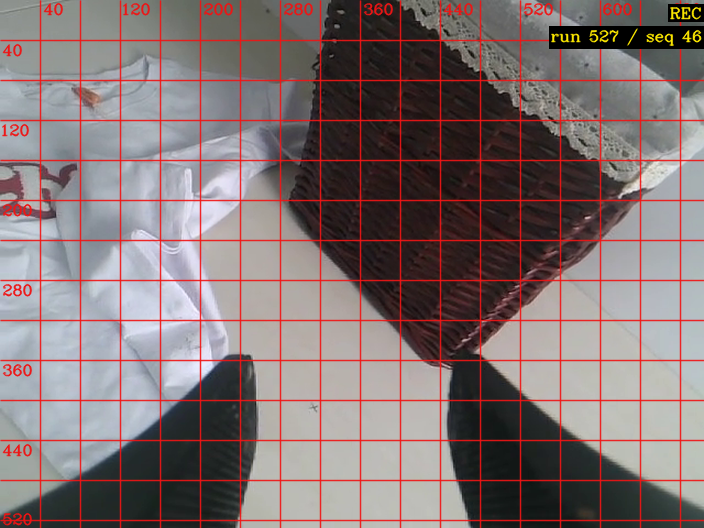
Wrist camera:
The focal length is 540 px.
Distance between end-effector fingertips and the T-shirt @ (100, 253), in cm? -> 44.0
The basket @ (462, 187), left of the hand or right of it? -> right
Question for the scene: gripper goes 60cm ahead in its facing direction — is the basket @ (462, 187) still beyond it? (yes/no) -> No.
